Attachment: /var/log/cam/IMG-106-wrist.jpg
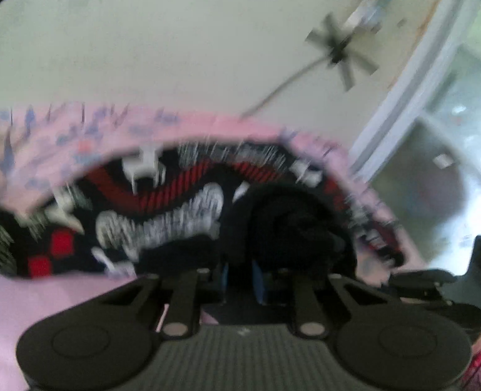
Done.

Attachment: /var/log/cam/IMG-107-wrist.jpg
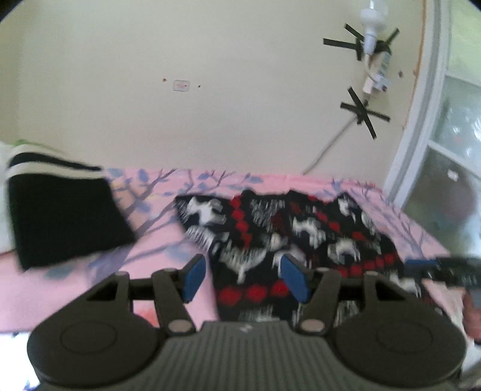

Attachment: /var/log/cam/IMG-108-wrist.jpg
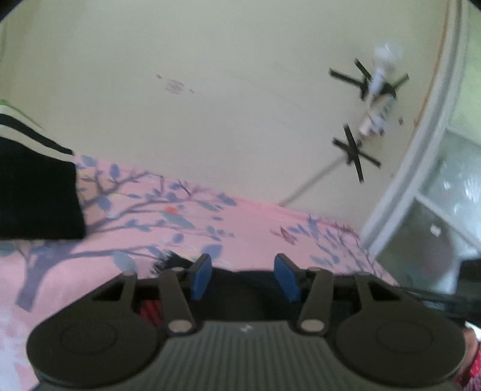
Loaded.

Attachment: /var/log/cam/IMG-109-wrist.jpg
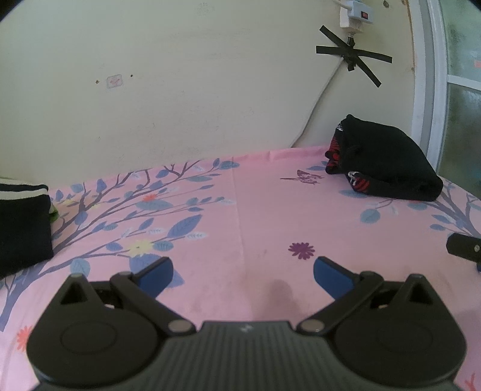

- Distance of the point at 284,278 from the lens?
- Looks like 184 mm.
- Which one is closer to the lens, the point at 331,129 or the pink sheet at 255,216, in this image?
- That would be the pink sheet at 255,216.
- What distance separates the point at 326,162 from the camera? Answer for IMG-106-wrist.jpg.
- I'd estimate 548 mm.
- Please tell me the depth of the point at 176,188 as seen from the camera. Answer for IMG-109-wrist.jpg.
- Somewhere near 372 mm.
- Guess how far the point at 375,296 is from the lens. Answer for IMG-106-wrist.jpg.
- Somewhere near 66 mm.
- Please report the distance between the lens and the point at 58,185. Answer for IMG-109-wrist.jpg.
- Its depth is about 397 mm.
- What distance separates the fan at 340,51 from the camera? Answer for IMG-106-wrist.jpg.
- Approximately 404 mm.
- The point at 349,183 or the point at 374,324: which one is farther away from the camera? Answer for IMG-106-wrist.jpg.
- The point at 349,183 sits farther back.
